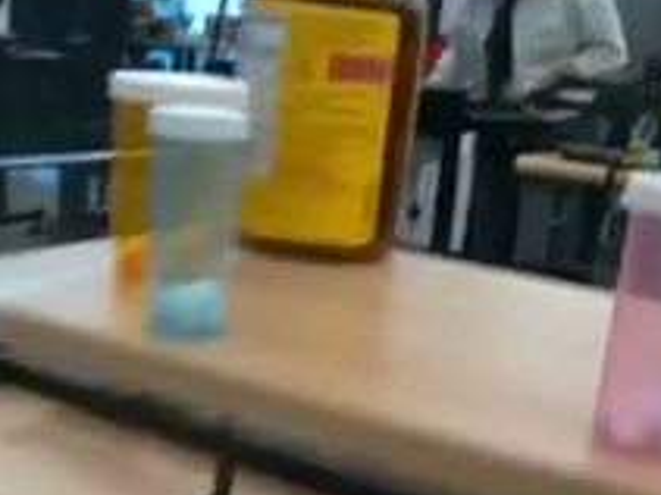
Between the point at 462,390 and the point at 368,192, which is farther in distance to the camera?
the point at 368,192

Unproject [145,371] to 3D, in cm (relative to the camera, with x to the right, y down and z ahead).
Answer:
(-5.0, 3.4, 27.2)

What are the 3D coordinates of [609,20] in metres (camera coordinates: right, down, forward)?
(0.894, -0.718, 3.358)

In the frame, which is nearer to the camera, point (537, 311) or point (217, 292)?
point (217, 292)

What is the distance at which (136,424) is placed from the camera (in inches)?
23.47

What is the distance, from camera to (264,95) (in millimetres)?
394

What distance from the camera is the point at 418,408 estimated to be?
0.241 m

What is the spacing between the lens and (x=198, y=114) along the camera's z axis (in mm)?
278

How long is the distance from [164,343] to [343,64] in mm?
150

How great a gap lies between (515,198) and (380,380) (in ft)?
9.628

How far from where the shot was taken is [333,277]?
1.243 ft

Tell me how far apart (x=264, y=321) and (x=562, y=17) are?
322.8 centimetres

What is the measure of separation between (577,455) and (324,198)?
19.2 cm

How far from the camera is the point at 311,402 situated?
0.246 metres

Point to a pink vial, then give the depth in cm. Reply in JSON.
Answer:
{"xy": [656, 308], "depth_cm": 22.3}

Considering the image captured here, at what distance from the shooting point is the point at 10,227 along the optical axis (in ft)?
16.304

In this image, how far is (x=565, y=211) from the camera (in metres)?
3.132

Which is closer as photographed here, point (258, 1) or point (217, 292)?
point (217, 292)
